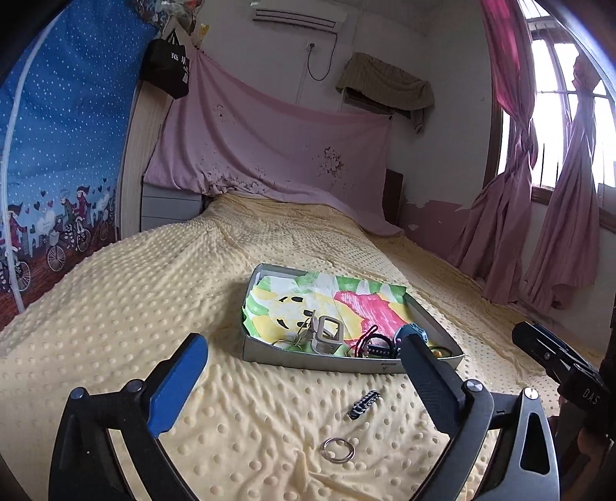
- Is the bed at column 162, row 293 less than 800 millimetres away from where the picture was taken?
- Yep
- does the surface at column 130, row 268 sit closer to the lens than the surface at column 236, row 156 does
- Yep
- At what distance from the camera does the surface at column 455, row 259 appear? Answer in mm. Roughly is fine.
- It's about 1114 millimetres away.
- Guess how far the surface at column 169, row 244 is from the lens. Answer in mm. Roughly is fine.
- Estimated at 505 millimetres.
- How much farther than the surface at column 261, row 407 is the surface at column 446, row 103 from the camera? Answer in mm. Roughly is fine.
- About 1044 millimetres further away.
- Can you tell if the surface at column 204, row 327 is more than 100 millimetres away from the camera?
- Yep
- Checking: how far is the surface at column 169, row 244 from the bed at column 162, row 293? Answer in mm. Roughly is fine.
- ~233 millimetres
